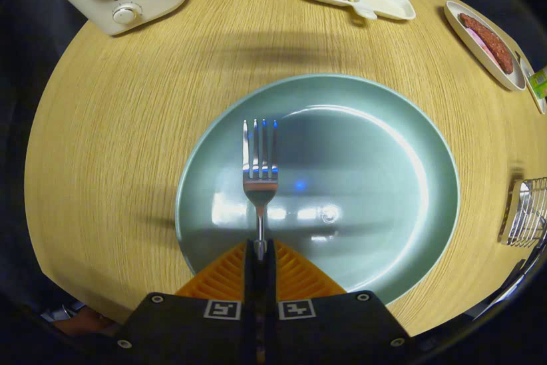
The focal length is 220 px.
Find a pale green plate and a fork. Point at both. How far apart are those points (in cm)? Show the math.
Pale green plate: at (363, 208), depth ≈ 15.4 cm
Fork: at (259, 174), depth ≈ 14.5 cm
Offset in the image plane ≈ 8.9 cm
Depth offset = 15.4 - 14.5 = 0.9 cm
Total distance = sqrt(offset in the image plane^2 + depth offset^2) = sqrt(8.9^2 + 0.9^2) = 8.9 cm
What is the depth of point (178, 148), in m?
0.181
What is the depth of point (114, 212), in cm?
17.7
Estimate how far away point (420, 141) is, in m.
0.143
